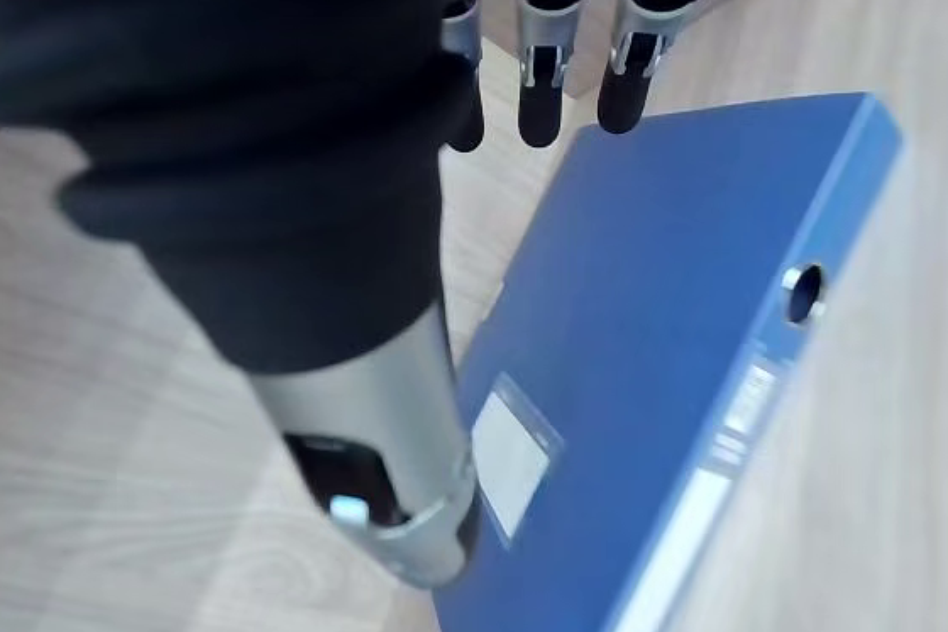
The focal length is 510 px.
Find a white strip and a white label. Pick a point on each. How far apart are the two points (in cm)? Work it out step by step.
White strip: pixel (674, 553), depth ≈ 20.3 cm
White label: pixel (754, 395), depth ≈ 20.7 cm
Gap in the image plane ≈ 7.0 cm
Depth gap = 20.7 − 20.3 = 0.4 cm
Total distance = √(gap in the image plane² + depth gap²) = √(7.0² + 0.4²) = 7.0 cm
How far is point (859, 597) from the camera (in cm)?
15.2
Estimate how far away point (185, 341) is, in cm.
37.9
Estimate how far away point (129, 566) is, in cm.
34.9
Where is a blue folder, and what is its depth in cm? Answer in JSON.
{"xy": [628, 361], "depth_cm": 26.1}
